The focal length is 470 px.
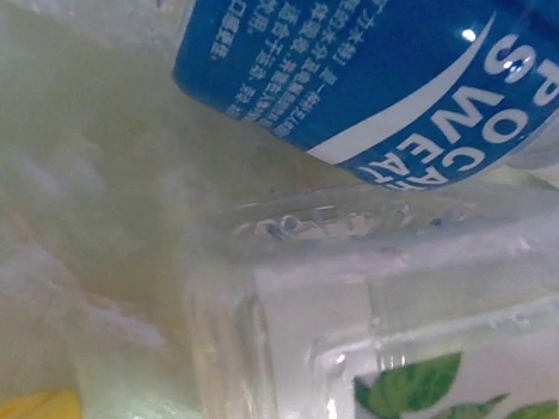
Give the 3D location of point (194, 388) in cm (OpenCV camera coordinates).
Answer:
(-1.9, 4.0, 10.4)

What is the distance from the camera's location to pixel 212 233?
0.336 ft

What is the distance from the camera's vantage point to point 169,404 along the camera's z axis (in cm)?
10.3

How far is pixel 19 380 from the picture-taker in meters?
0.095

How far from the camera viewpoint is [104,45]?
9.7 cm

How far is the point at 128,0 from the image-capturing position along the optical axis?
0.321 feet

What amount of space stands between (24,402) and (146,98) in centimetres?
6.2

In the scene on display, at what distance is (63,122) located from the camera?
0.313 ft

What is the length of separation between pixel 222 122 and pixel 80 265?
42 millimetres

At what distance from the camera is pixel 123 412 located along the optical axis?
0.100m

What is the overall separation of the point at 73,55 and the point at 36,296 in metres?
0.048

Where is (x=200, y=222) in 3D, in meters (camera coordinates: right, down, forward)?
(-0.017, 0.003, 0.103)

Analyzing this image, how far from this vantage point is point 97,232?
0.321ft

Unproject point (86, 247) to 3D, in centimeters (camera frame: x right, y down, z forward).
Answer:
(-3.9, 0.8, 9.7)

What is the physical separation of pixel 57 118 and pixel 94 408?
0.060 metres

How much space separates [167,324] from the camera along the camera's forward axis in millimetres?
102

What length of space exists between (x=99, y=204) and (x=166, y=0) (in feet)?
0.145
